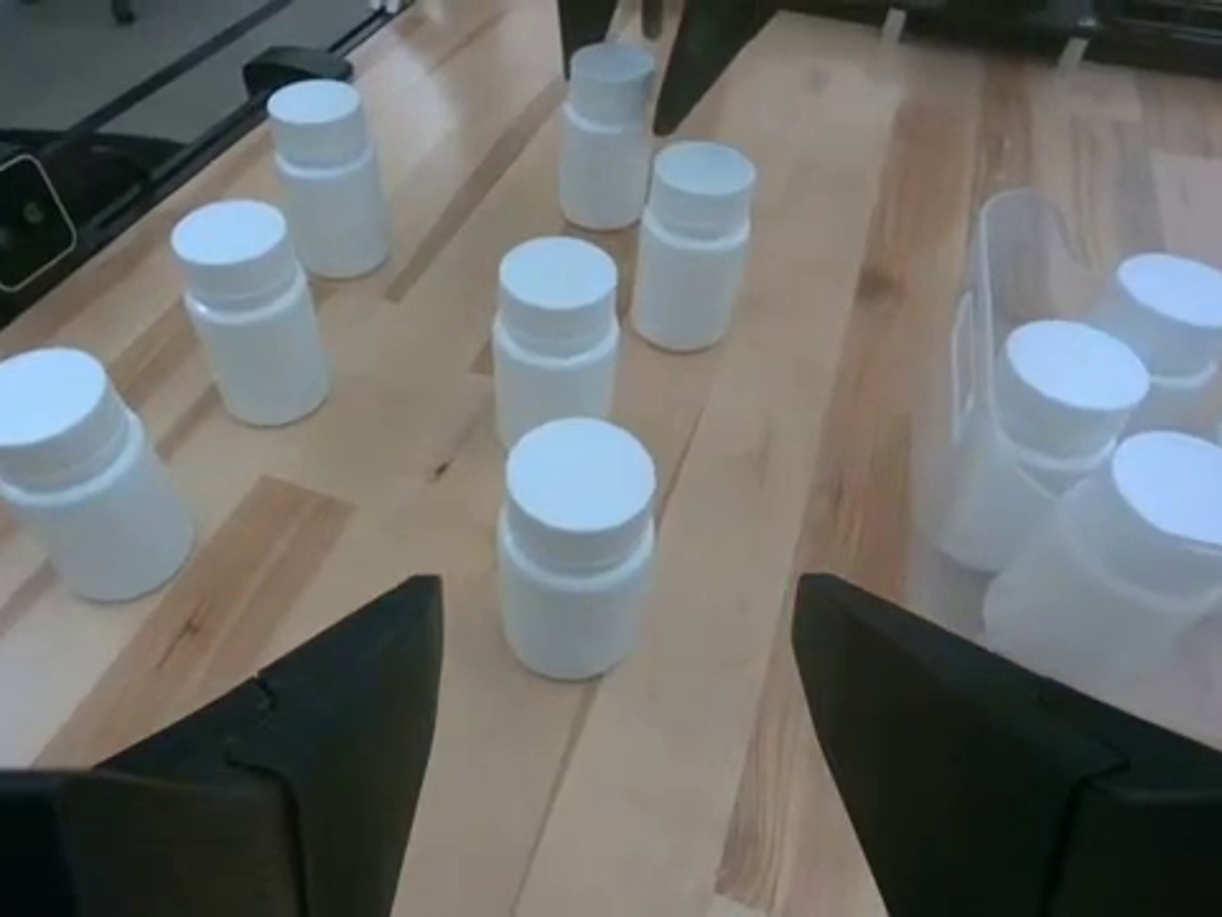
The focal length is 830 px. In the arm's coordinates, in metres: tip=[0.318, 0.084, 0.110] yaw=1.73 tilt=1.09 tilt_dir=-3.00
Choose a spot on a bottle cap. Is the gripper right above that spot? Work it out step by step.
Bottle cap: at (44, 416)
Where the gripper would land: (559, 882)
Offset right in the picture ≈ -0.133 m
Offset up in the picture ≈ 0.086 m
Picture right, in the arm's axes = (cos(yaw), sin(yaw)) = (cos(1.73), sin(1.73)) = (-0.159, 0.987)
Picture up, in the arm's axes = (-sin(yaw), cos(yaw)) = (-0.987, -0.159)
Move = offset right × picture right + offset up × picture up = -0.133 × (-0.159, 0.987) + 0.086 × (-0.987, -0.159) = (-0.064, -0.145) m
Target = tip + move = (0.318, 0.084) + (-0.064, -0.145) = (0.254, -0.061) m
Distance to move = √((-0.064)² + (-0.145)²) = 0.158 m
Lined up (within 0.02 m)? 0.158 ≥ 0.02, so no
